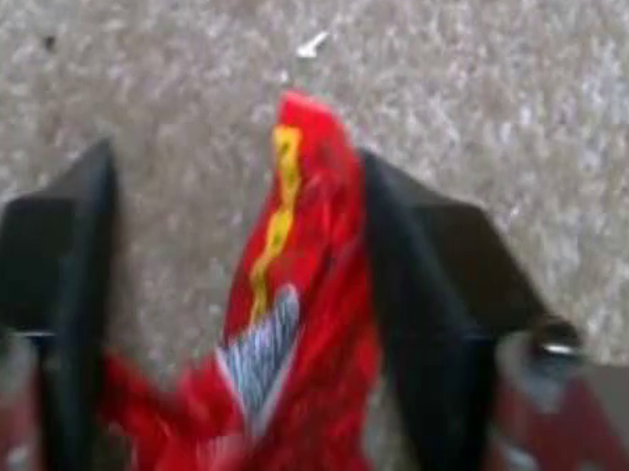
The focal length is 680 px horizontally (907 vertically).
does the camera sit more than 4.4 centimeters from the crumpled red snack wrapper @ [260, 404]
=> yes
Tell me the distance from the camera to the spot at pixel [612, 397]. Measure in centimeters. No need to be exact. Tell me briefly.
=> 8 centimeters from the camera.
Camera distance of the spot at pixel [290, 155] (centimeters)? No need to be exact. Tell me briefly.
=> 13 centimeters or so.
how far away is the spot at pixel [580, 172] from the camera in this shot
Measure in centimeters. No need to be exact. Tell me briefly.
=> Around 15 centimeters.
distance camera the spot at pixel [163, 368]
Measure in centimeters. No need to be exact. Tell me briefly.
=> The camera is 11 centimeters from the spot at pixel [163, 368].
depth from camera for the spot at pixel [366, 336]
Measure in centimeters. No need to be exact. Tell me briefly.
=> Somewhere near 12 centimeters.
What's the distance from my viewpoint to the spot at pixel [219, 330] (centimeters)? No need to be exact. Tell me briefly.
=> Maybe 12 centimeters.
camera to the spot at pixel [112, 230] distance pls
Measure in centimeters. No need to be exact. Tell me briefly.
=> It's about 11 centimeters away.
